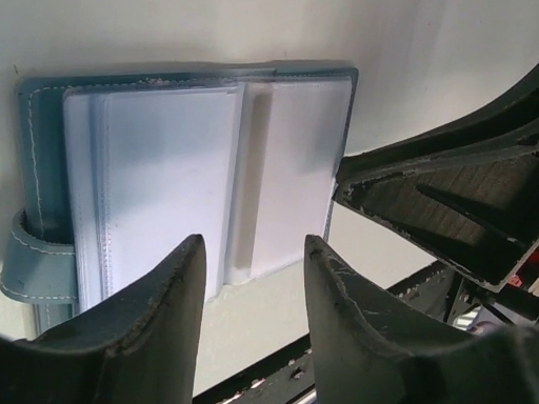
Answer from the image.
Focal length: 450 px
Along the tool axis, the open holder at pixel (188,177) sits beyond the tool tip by 3.3 centimeters.
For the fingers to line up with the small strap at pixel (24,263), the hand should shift 6.9 centimeters to the left.
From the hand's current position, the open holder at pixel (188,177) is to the left.
